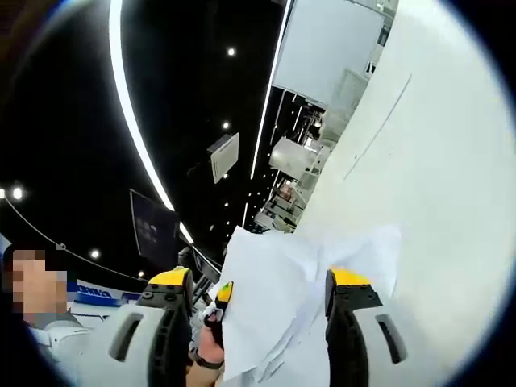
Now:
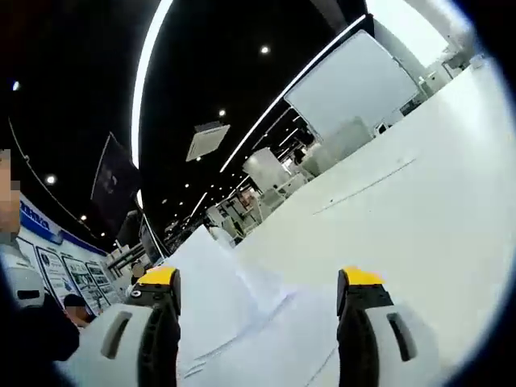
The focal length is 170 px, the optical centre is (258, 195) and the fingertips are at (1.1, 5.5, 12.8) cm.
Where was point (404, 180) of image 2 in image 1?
[406, 109]
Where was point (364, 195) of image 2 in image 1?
[379, 140]
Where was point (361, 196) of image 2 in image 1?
[377, 142]
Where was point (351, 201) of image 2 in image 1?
[370, 152]
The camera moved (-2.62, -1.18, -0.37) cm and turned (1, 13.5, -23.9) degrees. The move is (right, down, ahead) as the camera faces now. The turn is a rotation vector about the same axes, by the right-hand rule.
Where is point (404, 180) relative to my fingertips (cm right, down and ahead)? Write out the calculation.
In image 1: (406, 109)
Lens distortion: too large to triangulate
Depth ≈ 19.2 cm
Right of the camera ≈ 22.8 cm
Down from the camera ≈ -2.4 cm
From the fingertips = (right, down, depth) - fingertips = (22.8, -2.4, 19.2) - (1.1, 5.5, 12.8) = (21.7, -7.9, 6.4) cm
Would the fingertips close on that exact spot? no
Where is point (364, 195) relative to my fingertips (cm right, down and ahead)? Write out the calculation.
In image 1: (379, 140)
Lens distortion: too large to triangulate
Depth ≈ 27.7 cm
Right of the camera ≈ 19.9 cm
Down from the camera ≈ 0.0 cm
From the fingertips = (right, down, depth) - fingertips = (19.9, 0.0, 27.7) - (1.1, 5.5, 12.8) = (18.8, -5.5, 14.9) cm
Would the fingertips close on that exact spot? no
